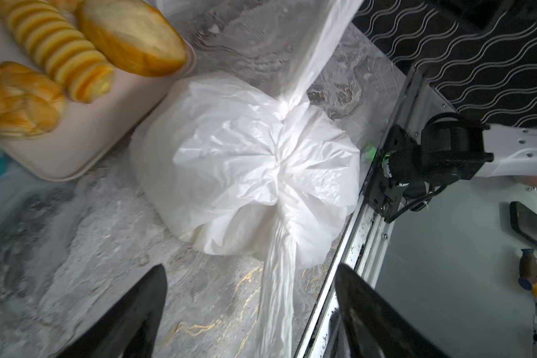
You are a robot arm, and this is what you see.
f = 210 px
From the camera's perspective, should a hand pushing the stretched bag handle at column 302, row 75 sideways toward the gripper start on its right or left side?
right
After giving the photo a quarter turn to the right, is the gripper above or below the stretched bag handle at column 302, row 75?
above
